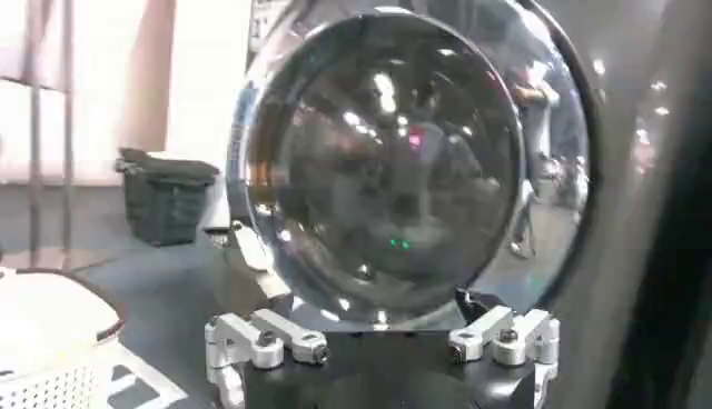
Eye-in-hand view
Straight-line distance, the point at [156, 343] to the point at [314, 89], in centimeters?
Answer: It comes to 88.1 cm.
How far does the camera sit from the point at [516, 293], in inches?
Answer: The camera is 16.6 in from the point at [516, 293].
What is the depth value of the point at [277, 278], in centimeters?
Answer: Roughly 58.2 cm from the viewpoint.
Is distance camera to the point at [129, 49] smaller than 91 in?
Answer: yep
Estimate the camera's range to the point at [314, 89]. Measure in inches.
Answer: Somewhere near 22.5 in.
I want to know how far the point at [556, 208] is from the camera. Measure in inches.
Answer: Around 15.9 in.
